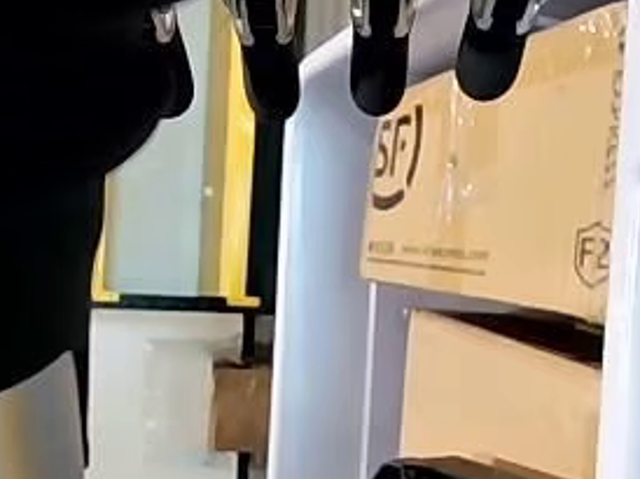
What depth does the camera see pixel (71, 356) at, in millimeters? 77 mm.
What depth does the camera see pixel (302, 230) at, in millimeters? 551 mm.
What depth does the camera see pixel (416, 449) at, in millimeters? 498 mm.
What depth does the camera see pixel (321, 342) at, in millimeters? 562 mm.
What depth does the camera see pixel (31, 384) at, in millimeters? 73 mm.
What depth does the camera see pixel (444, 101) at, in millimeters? 395 mm.
